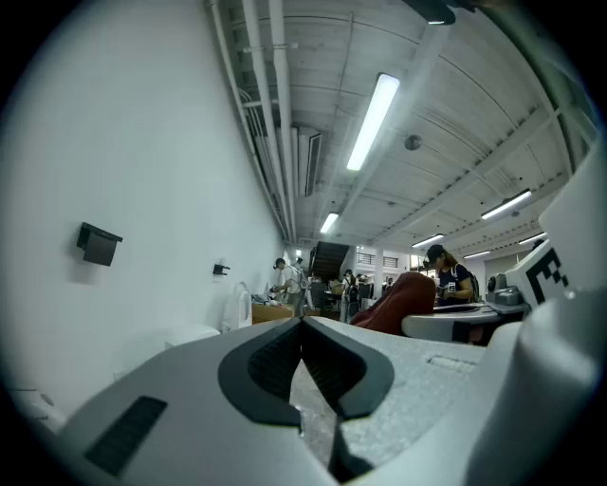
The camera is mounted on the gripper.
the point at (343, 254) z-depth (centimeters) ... 490.2
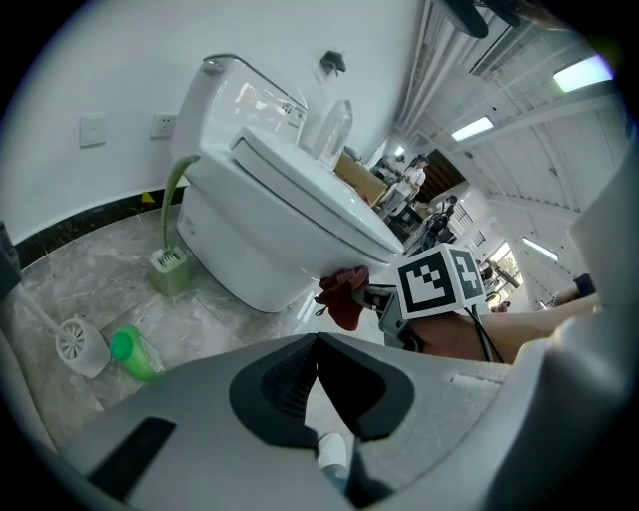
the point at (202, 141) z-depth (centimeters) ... 22.9
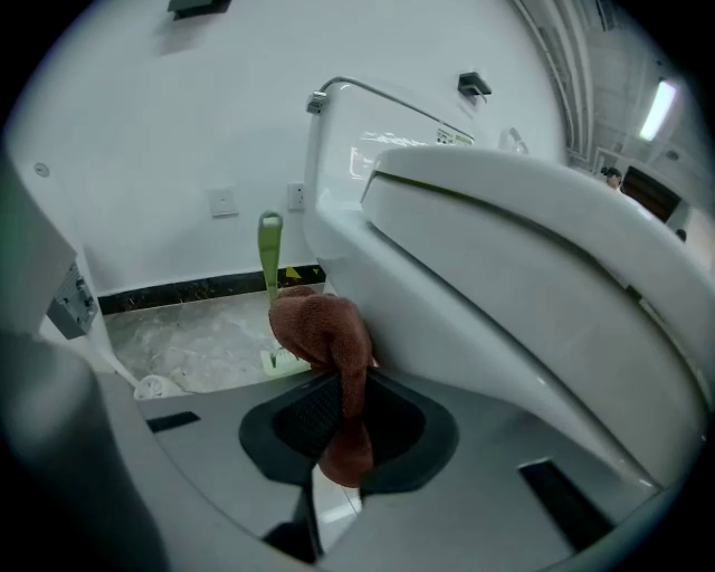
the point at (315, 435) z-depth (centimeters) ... 7.0
